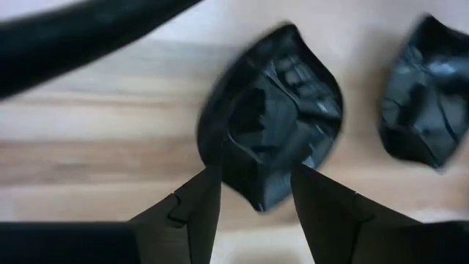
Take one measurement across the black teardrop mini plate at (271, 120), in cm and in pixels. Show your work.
Physical size ≈ 7.8 cm
Edges: (227, 72), (319, 163)
Size in pixels = sqrt((319 - 227)^2 + (163 - 72)^2) = 129 px
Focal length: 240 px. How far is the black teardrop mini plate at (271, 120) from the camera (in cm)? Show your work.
Distance from the camera = focal length * physical size / size in pixels = 240 * 7.8 / 129 = 14.5 cm
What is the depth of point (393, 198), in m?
0.205
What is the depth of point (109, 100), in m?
0.138
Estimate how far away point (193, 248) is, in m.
0.062
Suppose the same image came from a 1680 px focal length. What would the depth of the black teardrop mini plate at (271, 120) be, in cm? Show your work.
Distance from the camera = focal length * physical size / size in pixels = 1680 * 7.8 / 129 = 101.6 cm
